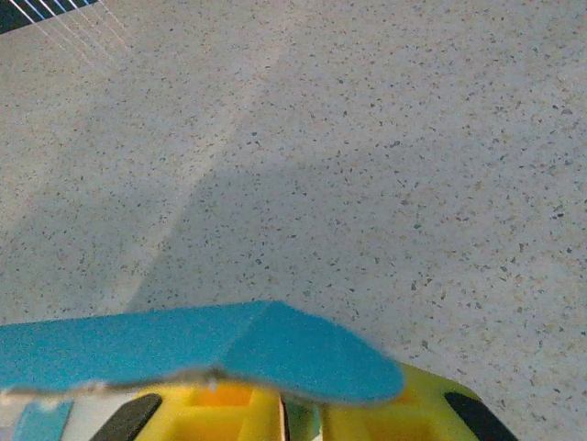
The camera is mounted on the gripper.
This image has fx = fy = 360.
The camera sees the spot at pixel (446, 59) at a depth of 25.7 centimeters.
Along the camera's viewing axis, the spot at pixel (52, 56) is 43.0 centimeters out.
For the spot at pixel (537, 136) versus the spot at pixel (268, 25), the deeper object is the spot at pixel (268, 25).
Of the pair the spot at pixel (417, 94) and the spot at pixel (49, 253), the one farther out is the spot at pixel (49, 253).
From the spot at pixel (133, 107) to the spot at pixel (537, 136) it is 33.2 centimeters.
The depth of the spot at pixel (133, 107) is 34.2 centimeters.
